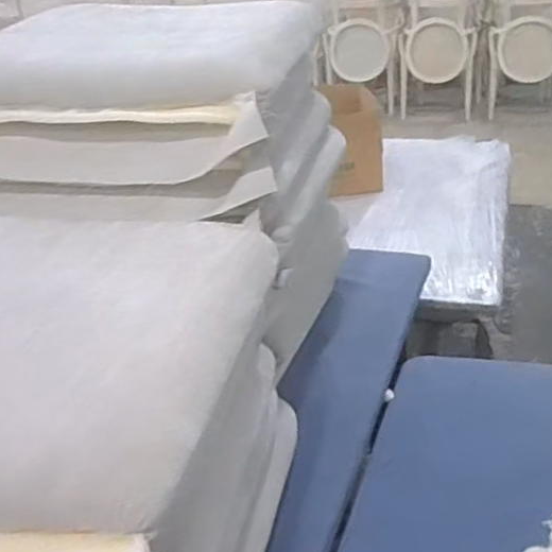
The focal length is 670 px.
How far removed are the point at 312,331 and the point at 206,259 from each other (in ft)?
1.596

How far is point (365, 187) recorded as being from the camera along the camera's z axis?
2.018 meters

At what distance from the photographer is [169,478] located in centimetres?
45.3

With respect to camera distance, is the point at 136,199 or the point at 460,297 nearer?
the point at 136,199

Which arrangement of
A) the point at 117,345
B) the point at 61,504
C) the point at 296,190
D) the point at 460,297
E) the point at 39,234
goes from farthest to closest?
the point at 460,297, the point at 296,190, the point at 39,234, the point at 117,345, the point at 61,504

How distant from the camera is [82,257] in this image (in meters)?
0.679

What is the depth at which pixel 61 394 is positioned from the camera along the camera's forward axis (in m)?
0.503

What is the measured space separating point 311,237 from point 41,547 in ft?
2.031

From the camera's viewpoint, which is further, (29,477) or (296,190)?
(296,190)

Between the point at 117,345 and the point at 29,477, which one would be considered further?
the point at 117,345

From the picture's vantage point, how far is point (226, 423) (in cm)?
60.7

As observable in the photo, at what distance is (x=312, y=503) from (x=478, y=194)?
1.353 m

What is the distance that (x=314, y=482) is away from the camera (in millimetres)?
803

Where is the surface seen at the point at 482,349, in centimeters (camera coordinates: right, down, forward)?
(47.8, 17.0, 151.3)

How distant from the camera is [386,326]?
3.670 feet

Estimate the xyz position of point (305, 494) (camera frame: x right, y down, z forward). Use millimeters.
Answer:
(36, 253, 787)

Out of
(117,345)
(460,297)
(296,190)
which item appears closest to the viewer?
(117,345)

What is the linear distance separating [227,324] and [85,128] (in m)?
0.353

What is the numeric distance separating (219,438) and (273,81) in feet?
1.306

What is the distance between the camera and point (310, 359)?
1026mm

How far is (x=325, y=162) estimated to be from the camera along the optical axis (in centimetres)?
101.7

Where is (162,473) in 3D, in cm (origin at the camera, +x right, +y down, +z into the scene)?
(-7.2, 12.9, 45.4)

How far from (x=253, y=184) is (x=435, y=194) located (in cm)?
130.3
